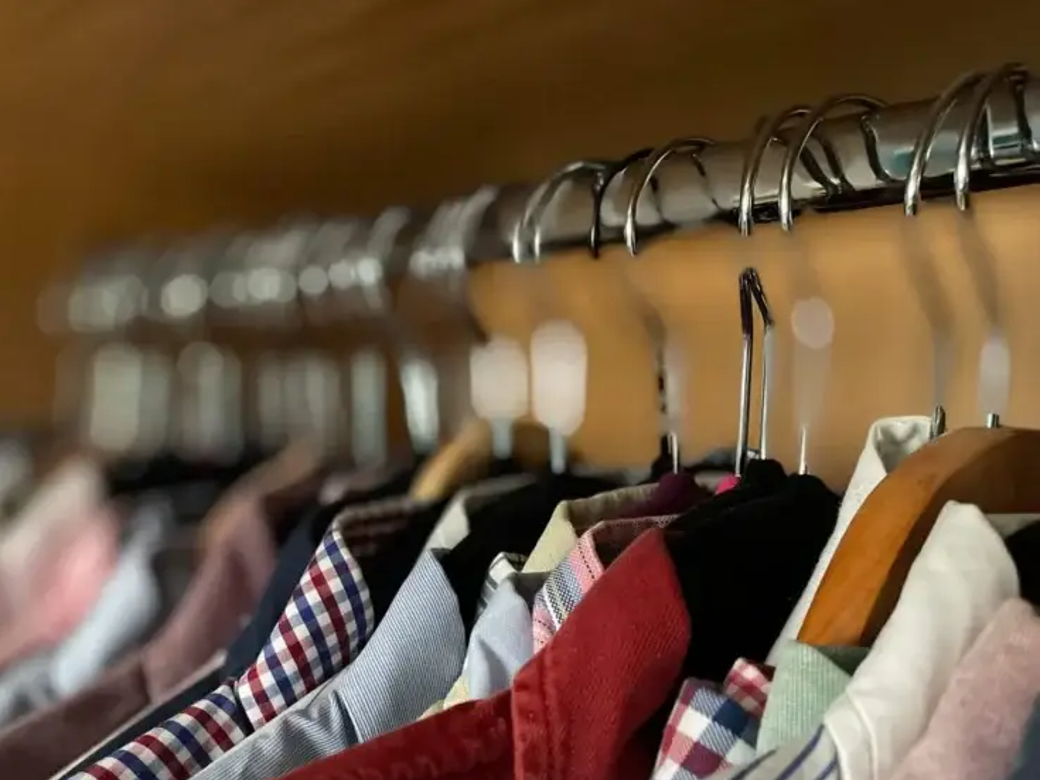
1. Compare the depth of the blurred background hanger at pixel (x=651, y=310) and the white shirt collar at pixel (x=920, y=650); which is closer to the camera?
a: the white shirt collar
b: the blurred background hanger
a: the white shirt collar
2. the depth at the metal hanger at pixel (x=807, y=278)?
a: 0.860 m
b: 0.560 m
c: 0.365 m
b: 0.560 m
